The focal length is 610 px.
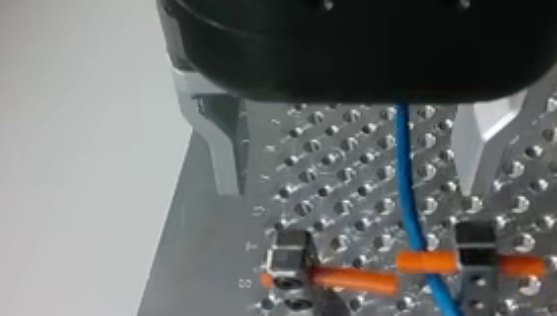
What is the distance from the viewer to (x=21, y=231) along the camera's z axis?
1335mm

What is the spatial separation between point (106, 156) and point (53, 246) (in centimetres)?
22.9

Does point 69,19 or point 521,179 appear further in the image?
point 69,19

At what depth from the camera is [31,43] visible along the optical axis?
5.694ft

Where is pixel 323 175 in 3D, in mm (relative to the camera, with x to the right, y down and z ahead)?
(23, 9, 312)

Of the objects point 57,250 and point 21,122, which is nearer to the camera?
point 57,250

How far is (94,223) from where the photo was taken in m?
1.31

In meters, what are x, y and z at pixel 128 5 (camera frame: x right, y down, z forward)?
(-0.418, -0.428, 1.738)

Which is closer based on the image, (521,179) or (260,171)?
(521,179)

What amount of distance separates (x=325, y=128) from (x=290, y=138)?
2.0cm

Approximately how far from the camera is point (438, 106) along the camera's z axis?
1.052 ft

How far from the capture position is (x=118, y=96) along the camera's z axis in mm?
1518

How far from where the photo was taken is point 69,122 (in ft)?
4.93

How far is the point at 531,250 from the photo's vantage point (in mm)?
260

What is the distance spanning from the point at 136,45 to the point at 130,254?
2.015ft

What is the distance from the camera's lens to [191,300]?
28.8 centimetres

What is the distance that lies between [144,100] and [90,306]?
51.4 centimetres
